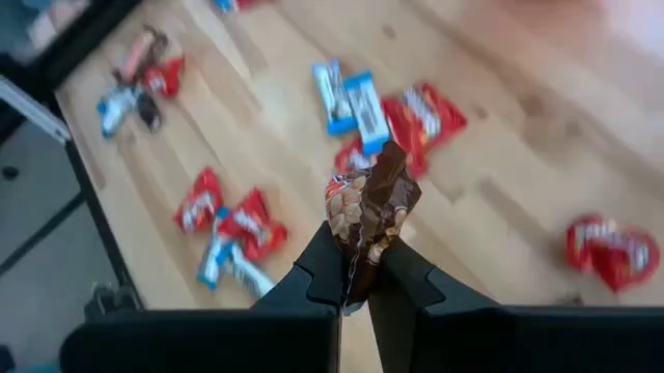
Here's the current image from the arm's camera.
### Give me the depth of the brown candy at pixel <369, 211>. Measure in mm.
85 mm

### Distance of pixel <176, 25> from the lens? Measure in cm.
52.0 cm

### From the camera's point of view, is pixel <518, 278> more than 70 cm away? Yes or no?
no

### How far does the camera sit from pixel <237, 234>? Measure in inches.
15.0 in

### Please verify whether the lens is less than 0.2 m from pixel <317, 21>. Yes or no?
no

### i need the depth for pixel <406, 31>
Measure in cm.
38.9 cm

